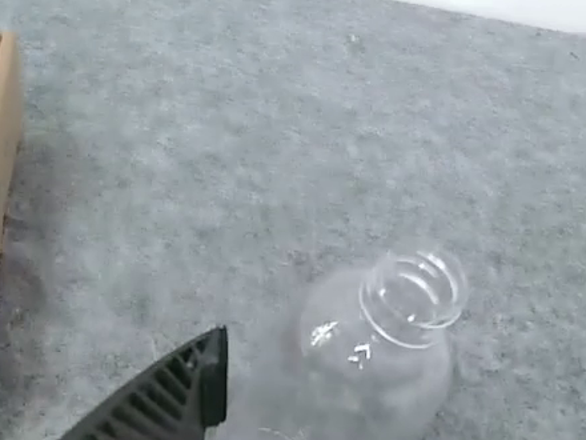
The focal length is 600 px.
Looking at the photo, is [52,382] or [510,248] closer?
[52,382]

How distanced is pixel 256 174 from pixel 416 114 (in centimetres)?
11.7

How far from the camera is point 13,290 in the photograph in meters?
0.229

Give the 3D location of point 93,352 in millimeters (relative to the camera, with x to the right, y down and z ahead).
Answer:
(-73, 48, 220)

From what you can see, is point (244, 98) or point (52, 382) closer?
point (52, 382)

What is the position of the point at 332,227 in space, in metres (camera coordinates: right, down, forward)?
(0.019, 0.003, 0.282)

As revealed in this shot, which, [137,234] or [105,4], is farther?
[105,4]

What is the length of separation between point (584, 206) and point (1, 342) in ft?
0.958

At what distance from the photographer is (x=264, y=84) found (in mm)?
339

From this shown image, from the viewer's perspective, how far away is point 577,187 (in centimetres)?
34.0

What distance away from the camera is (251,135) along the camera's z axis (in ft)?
1.007

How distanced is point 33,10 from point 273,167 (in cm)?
17.1

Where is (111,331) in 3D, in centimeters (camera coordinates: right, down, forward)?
(-6.8, 4.2, 22.6)

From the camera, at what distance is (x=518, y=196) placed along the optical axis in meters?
0.322

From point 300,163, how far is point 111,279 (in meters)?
0.112

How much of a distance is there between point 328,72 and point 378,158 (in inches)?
2.93

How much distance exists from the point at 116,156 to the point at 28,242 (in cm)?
5.7

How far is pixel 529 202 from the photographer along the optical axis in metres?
0.321

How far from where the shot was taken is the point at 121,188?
0.266 meters

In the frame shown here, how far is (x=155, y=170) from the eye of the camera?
0.908 feet

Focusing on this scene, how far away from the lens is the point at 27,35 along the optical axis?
32.5 centimetres
